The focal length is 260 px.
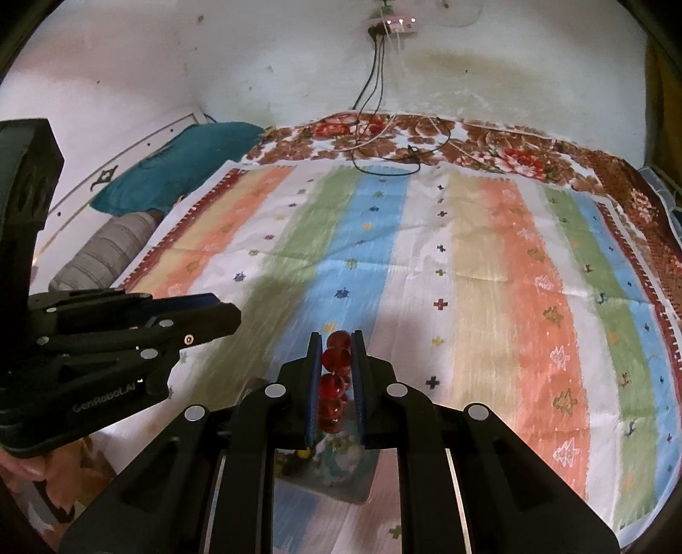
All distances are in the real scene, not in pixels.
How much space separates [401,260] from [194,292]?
364 mm

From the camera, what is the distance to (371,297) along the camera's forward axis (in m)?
0.372

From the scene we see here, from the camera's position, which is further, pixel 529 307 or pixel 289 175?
pixel 289 175

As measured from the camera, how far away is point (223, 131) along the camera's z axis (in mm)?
840

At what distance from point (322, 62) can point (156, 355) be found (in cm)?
107.4

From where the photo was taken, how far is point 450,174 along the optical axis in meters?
0.598

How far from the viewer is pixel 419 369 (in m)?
0.284

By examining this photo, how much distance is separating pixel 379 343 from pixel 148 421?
0.344 metres

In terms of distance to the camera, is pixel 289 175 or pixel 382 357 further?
pixel 289 175

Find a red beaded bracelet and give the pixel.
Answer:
(335, 373)

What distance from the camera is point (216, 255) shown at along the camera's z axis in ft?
1.609

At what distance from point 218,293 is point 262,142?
0.760m

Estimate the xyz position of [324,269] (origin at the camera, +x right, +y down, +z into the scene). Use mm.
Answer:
(-25, -16, 426)

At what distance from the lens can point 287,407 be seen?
7.5 centimetres

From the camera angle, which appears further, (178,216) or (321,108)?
(321,108)

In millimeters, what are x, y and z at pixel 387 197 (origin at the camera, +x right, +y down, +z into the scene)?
(106, -181, 557)

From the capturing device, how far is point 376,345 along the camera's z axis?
318 millimetres

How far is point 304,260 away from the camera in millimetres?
447

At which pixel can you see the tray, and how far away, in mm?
[341,473], 211 mm
